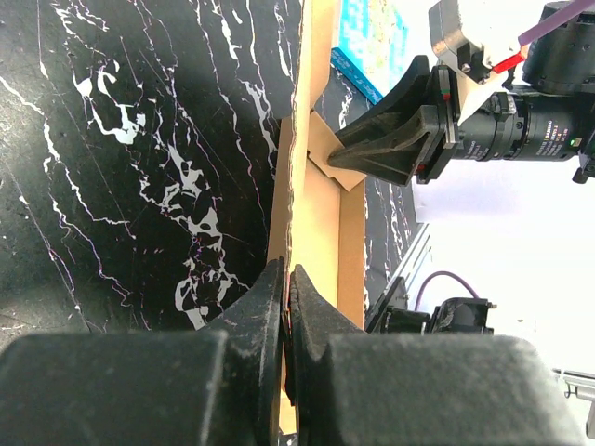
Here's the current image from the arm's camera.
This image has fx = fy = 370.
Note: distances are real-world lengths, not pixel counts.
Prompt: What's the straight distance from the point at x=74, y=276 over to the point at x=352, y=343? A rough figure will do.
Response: ~192 mm

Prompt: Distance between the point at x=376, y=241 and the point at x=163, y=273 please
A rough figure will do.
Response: ~370 mm

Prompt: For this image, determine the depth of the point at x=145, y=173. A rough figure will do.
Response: ~218 mm

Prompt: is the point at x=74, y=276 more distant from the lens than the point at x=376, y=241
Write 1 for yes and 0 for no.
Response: 0

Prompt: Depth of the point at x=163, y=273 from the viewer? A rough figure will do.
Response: ~229 mm

